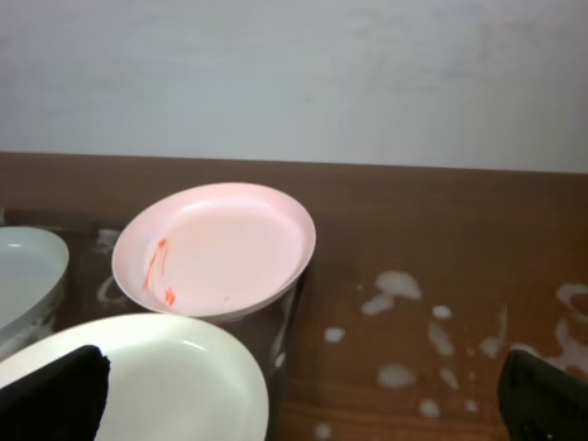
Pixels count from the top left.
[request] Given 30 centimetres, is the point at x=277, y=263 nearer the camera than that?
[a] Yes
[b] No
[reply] b
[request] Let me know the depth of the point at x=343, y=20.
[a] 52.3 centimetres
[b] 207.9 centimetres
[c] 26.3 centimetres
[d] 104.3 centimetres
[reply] a
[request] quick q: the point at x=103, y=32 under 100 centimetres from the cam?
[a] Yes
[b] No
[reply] a
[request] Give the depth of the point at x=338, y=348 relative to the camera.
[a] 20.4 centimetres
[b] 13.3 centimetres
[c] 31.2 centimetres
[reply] c
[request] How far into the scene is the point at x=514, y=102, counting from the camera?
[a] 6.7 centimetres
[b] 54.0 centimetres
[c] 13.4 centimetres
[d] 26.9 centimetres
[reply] b
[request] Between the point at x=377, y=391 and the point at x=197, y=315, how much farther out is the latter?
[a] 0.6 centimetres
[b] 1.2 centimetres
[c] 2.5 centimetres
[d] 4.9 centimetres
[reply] d
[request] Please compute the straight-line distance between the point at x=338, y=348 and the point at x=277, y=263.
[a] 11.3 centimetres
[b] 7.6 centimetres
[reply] a
